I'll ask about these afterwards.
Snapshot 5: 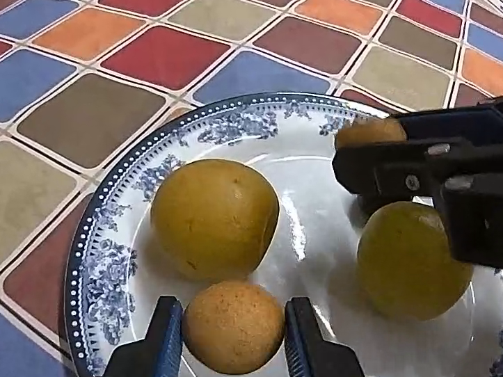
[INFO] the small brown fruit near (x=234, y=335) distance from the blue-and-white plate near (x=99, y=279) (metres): 0.079
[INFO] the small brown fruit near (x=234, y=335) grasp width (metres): 0.026
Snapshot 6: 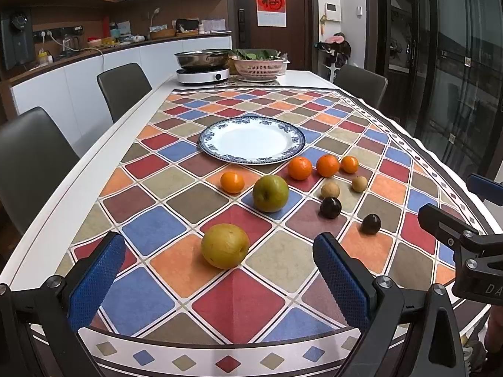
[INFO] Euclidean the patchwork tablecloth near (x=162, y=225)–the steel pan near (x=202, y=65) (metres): 0.822
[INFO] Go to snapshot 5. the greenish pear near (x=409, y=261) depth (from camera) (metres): 0.142
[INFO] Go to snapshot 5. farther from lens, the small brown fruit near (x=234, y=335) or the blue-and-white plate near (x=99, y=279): blue-and-white plate
